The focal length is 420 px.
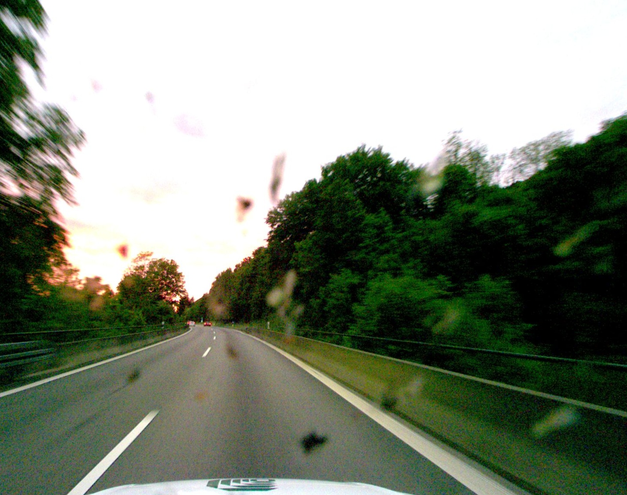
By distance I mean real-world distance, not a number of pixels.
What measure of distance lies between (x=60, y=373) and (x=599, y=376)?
35.7m

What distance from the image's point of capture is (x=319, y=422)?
619cm

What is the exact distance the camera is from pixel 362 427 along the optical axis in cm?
592

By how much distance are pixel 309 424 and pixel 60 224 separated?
16783mm

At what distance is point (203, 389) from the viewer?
886 cm

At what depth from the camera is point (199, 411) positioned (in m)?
6.60

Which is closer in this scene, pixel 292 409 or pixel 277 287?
pixel 292 409

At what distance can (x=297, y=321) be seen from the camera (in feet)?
177

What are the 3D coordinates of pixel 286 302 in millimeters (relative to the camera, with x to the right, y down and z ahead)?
(-4564, 8705, 67102)

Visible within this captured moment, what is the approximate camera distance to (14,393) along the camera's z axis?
7901 mm

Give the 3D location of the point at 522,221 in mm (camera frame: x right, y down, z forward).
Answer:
(20632, -2153, 48642)

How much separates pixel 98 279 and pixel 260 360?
17281 millimetres

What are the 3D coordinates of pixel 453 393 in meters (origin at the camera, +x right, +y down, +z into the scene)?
(1.81, 1.92, 5.72)

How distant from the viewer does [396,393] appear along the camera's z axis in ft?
24.1

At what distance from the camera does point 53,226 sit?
15.3m

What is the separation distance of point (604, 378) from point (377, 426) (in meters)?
32.9

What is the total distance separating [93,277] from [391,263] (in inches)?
973

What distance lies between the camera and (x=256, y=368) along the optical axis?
1301cm

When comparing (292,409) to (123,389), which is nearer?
(292,409)

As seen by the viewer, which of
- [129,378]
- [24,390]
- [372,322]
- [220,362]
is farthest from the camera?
[372,322]

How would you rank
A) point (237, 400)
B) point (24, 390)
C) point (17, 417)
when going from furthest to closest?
point (24, 390) > point (237, 400) > point (17, 417)

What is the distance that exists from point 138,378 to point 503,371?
16.0m
